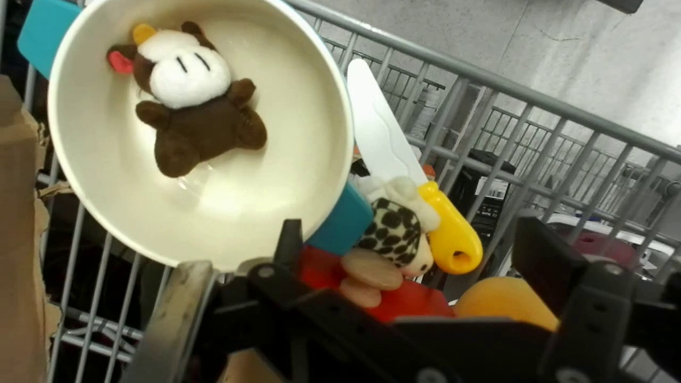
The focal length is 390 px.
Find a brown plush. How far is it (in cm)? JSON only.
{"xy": [207, 130], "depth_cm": 18.7}
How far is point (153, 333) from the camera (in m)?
0.089
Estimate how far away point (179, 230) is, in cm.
19.9
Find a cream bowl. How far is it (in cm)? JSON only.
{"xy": [298, 175], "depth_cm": 21.1}
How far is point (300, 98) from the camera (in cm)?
19.8
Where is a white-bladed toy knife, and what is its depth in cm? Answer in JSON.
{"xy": [381, 119], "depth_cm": 21.1}
